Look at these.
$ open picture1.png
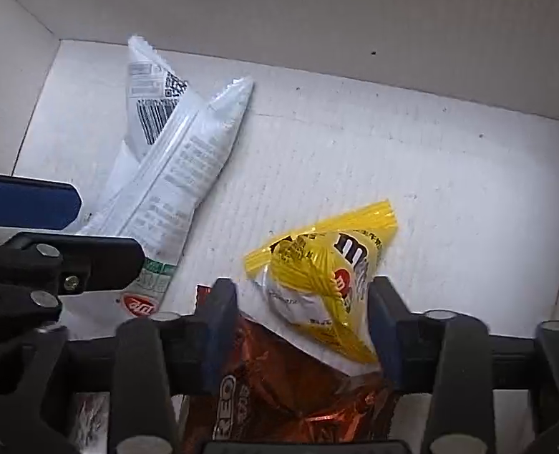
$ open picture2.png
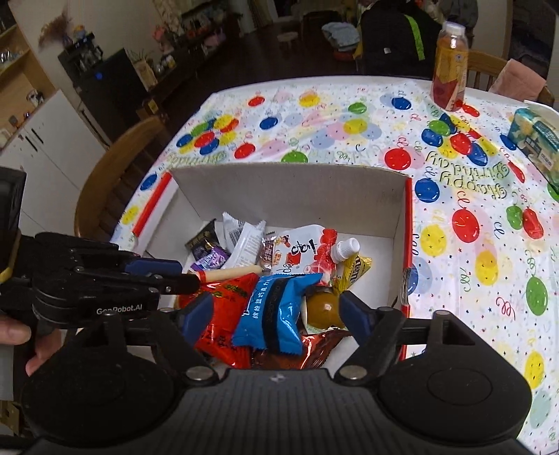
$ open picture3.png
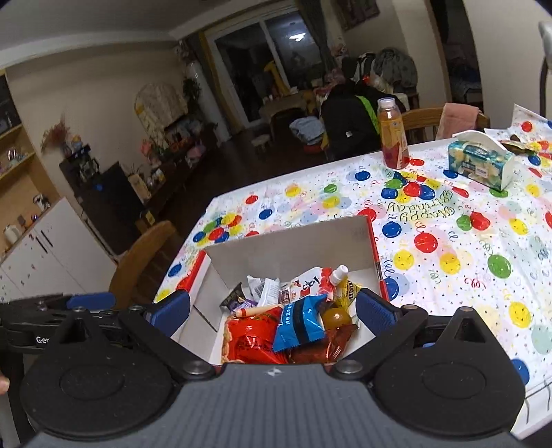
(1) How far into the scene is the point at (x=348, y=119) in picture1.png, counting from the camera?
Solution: Close to 22.1 cm.
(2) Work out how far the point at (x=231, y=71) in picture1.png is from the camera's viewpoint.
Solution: Roughly 23.8 cm from the viewpoint.
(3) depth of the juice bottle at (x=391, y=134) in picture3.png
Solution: It's 56.0 cm away.
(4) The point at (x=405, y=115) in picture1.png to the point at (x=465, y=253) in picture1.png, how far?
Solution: Roughly 6.2 cm.
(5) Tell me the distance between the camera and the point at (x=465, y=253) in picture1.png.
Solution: Estimated at 20.2 cm.
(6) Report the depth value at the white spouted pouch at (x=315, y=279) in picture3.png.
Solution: About 37.5 cm.
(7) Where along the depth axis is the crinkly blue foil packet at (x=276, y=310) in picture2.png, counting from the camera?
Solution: Estimated at 20.8 cm.
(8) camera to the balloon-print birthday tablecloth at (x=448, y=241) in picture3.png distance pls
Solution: 37.9 cm from the camera.
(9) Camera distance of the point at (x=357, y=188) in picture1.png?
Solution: The camera is 21.7 cm from the point at (x=357, y=188) in picture1.png.
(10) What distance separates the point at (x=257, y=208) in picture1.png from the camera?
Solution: Roughly 22.6 cm.
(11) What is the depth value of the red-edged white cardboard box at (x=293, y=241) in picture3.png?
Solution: Estimated at 40.1 cm.
